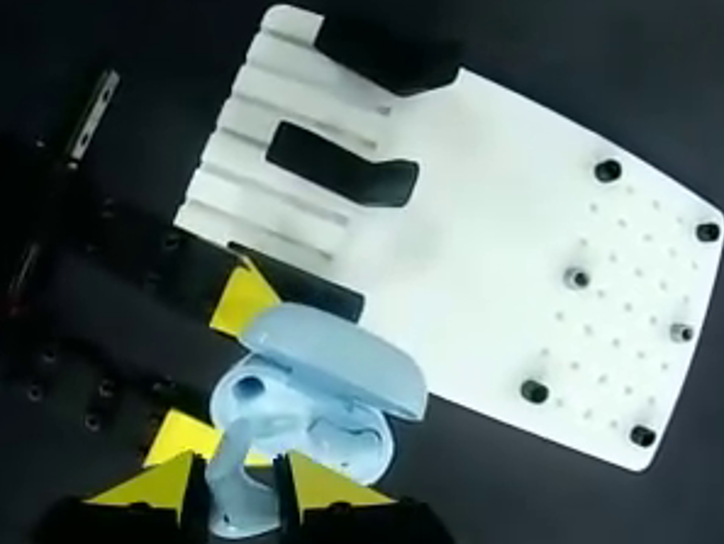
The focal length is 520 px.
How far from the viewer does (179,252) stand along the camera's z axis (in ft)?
0.431

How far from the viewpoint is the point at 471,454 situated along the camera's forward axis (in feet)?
0.835

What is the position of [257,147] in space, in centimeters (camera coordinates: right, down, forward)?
(-5.0, -6.2, 24.6)

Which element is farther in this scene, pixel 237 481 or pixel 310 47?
pixel 310 47

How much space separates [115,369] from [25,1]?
0.895 ft

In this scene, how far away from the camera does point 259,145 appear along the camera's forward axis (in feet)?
0.806

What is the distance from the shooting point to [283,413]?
128mm

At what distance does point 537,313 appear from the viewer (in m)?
0.252

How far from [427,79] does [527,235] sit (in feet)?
0.299

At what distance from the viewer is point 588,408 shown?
0.828 feet

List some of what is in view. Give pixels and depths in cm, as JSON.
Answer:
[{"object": "light-blue earbud case", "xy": [330, 367], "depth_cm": 11.7}]

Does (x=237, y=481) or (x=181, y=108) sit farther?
(x=181, y=108)

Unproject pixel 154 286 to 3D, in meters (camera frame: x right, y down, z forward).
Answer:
(-0.056, 0.004, 0.131)

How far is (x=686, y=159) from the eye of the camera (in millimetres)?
264

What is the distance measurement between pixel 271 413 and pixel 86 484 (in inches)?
7.46

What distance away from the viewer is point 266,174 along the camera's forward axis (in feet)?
0.807

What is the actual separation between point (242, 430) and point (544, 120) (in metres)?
0.220
